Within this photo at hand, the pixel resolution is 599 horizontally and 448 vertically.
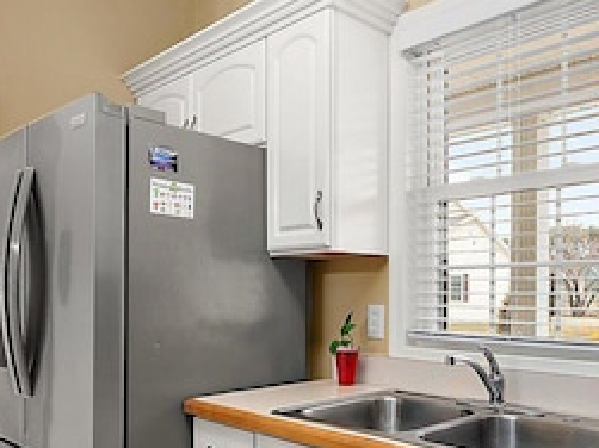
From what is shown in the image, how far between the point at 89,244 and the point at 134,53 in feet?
5.40

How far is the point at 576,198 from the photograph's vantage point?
1.90 m

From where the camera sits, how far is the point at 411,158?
230 centimetres

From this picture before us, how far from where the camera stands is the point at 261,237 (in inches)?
89.3

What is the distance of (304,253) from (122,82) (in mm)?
1482

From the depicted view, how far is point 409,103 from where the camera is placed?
2.32 meters

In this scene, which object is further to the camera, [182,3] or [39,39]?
[182,3]

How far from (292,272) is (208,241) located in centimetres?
40

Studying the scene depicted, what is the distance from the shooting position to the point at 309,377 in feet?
8.07

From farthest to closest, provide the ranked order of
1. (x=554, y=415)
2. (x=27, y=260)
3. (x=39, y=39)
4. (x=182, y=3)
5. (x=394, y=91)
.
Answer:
(x=182, y=3), (x=39, y=39), (x=394, y=91), (x=27, y=260), (x=554, y=415)

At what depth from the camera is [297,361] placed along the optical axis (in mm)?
2356

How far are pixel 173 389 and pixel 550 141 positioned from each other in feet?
4.48

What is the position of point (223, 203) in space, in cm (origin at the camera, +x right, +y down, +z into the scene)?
(-25, -6, 216)

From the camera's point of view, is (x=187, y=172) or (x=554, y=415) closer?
(x=554, y=415)

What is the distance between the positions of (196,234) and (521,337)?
1079mm

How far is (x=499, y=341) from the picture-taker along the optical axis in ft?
6.51

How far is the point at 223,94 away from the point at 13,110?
0.91m

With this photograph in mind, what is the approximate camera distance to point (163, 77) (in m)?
2.92

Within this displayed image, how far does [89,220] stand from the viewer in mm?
1839

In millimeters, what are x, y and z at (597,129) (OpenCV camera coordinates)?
(850, -258, 1850)

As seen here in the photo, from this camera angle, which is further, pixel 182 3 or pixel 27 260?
pixel 182 3

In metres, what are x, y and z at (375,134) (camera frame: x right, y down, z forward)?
(0.27, -0.30, 2.29)

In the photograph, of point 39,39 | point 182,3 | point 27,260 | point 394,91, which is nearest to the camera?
point 27,260
